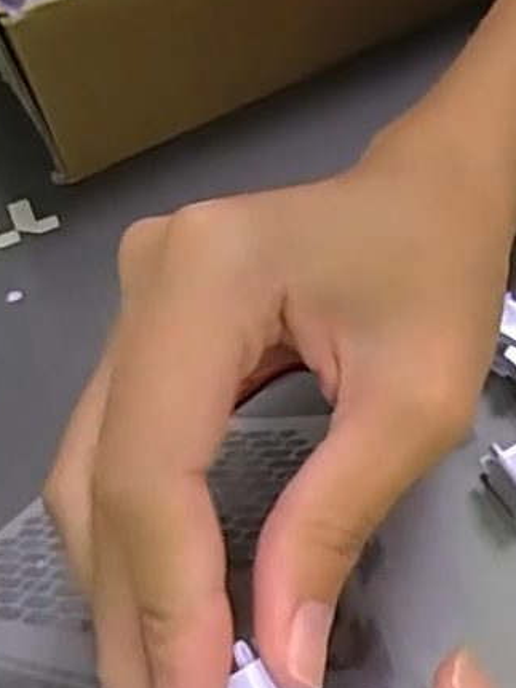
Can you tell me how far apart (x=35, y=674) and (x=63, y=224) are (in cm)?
14.7

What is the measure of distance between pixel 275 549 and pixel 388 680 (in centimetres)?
7.2

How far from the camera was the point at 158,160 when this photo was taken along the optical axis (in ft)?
1.046

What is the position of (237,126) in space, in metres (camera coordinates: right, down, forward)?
(-0.007, -0.079, 0.326)

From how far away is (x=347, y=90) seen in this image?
1.097 ft

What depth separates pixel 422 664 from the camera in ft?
0.718

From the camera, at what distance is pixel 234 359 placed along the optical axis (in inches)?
6.07

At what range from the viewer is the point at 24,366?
27.8cm

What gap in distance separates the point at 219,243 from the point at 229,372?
24 mm

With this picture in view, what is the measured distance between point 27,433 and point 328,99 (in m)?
0.163

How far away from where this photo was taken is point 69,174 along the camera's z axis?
309 millimetres

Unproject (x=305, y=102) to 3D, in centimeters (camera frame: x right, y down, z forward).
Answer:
(1.8, -8.9, 33.1)

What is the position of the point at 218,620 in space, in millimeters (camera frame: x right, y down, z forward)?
(-6, 45, 149)

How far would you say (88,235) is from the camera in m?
0.304

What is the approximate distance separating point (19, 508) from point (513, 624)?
0.442ft

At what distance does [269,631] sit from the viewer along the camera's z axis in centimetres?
16.0

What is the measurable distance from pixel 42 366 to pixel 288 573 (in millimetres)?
138

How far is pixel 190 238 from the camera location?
15.9cm
